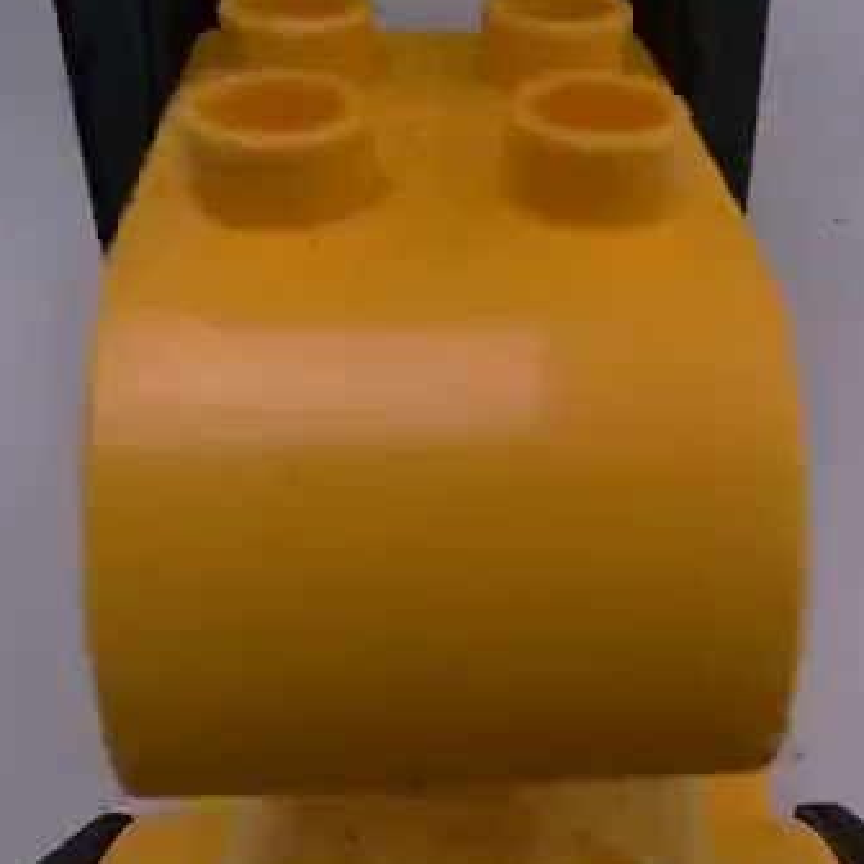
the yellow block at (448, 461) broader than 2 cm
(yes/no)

Yes.

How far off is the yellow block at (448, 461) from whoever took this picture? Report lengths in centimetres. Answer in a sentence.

The yellow block at (448, 461) has a depth from the camera of 4.7 cm.

